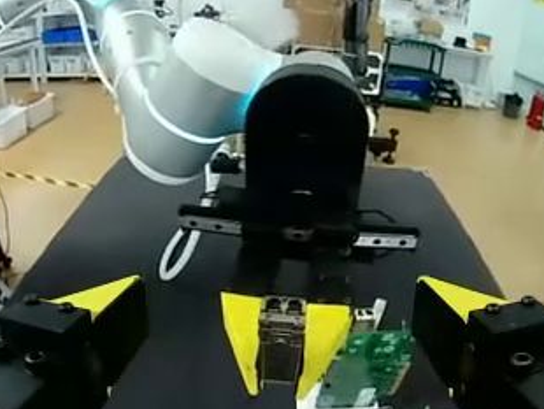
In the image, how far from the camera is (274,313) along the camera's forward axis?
106 mm

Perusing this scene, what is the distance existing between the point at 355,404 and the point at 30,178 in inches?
97.05

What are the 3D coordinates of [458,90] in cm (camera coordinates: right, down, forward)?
(227.4, -133.7, 394.5)

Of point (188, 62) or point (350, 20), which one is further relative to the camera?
point (350, 20)

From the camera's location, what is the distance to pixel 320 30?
336.1cm

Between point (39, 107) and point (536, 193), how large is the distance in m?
4.114

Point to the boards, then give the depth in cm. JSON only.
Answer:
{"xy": [369, 367], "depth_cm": 26.6}

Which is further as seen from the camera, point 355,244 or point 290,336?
point 355,244

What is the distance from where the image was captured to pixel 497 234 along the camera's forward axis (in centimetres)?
183.1

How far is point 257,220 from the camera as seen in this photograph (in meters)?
0.202

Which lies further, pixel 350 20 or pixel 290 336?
pixel 350 20

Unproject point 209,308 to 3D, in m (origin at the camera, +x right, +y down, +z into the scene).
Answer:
(-0.077, 0.129, 0.442)

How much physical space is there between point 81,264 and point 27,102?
3.108 m

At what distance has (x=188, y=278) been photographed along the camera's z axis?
0.484m

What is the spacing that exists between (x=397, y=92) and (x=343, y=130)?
3.913m

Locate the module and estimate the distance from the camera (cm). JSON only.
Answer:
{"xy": [281, 341], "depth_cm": 10.9}

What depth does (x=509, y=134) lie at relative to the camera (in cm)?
325.7

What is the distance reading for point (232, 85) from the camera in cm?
32.5

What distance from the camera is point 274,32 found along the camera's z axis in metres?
3.904
